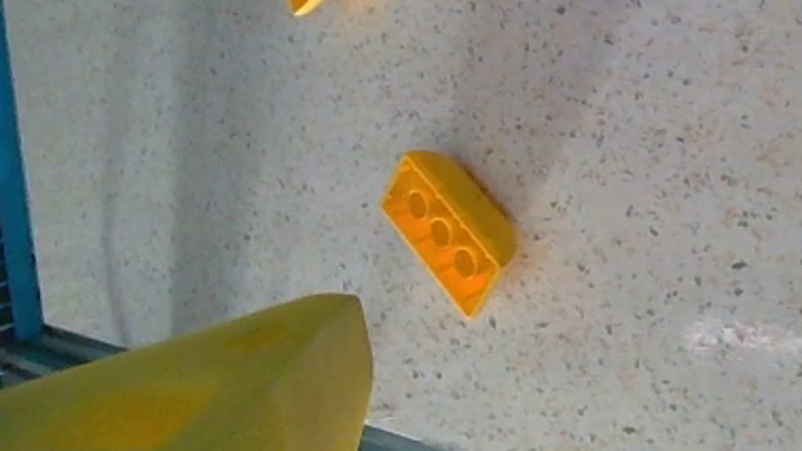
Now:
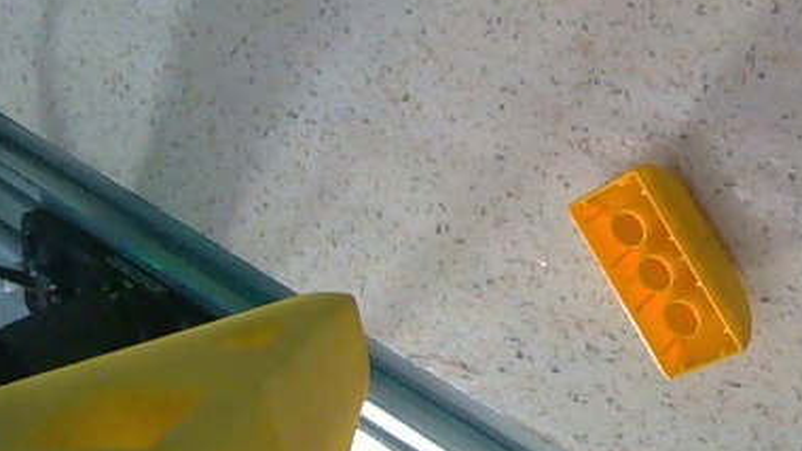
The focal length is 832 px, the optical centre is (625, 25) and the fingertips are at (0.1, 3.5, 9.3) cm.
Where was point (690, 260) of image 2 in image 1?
[454, 209]
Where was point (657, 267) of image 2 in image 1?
[440, 227]
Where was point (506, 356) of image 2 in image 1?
[408, 380]
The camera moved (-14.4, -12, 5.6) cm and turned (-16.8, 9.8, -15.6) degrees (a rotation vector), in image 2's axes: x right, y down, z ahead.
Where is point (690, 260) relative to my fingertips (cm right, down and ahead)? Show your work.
Same point in image 1: (454, 209)
Lens distortion: small
Corrected for the turn = (454, 209) rotated by (16.8, -9.8, 15.6) degrees = (291, -107)
Parallax in x = 291 - 690 = -399 px
Pixels from centre = 291 - 625 = -334 px
Depth = (focal length × move right - pixels from centre × move ahead) / parallax = (832 × (-14.4) - (-334) × 5.6) / (-399) = (-11980.8 - (-1870.4)) / (-399) = -10110.4 / (-399) = 25.3 cm
Right of the camera = (x - centre x) × depth / focal length = (690 - 625) × 25.3 / 832 = 2.0 cm
Down from the camera = (y - centre y) × depth / focal length = (260 - 25) × 25.3 / 832 = 7.1 cm
From the fingertips = (right, down, depth) - fingertips = (2.0, 7.1, 25.3) - (0.1, 3.5, 9.3) = (1.9, 3.6, 16.0) cm
Between the fingers? no
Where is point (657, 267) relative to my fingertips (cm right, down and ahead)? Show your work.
Same point in image 1: (440, 227)
Lens distortion: small
Corrected for the turn = (440, 227) rotated by (16.8, -9.8, 15.6) degrees = (272, -93)
Parallax in x = 272 - 657 = -385 px
Pixels from centre = 272 - 625 = -353 px
Depth = (focal length × move right - pixels from centre × move ahead) / parallax = (832 × (-14.4) - (-353) × 5.6) / (-385) = (-11980.8 - (-1976.8)) / (-385) = -10004 / (-385) = 26.0 cm
Right of the camera = (x - centre x) × depth / focal length = (657 - 625) × 26.0 / 832 = 1.0 cm
Down from the camera = (y - centre y) × depth / focal length = (267 - 25) × 26.0 / 832 = 7.6 cm
From the fingertips = (right, down, depth) - fingertips = (1.0, 7.6, 26.0) - (0.1, 3.5, 9.3) = (0.9, 4.1, 16.7) cm
Between the fingers? no
